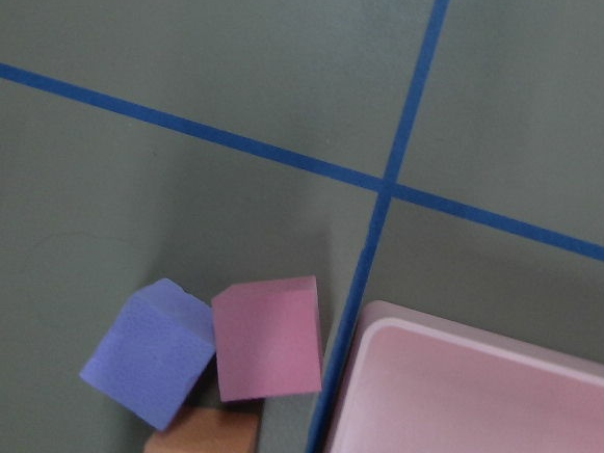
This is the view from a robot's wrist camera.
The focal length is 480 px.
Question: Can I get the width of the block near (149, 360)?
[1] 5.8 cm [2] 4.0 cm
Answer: 1

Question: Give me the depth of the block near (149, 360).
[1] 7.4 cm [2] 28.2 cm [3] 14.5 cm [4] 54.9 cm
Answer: 2

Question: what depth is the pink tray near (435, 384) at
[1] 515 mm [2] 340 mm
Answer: 2

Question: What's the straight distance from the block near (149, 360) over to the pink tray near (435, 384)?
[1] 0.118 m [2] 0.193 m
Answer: 2

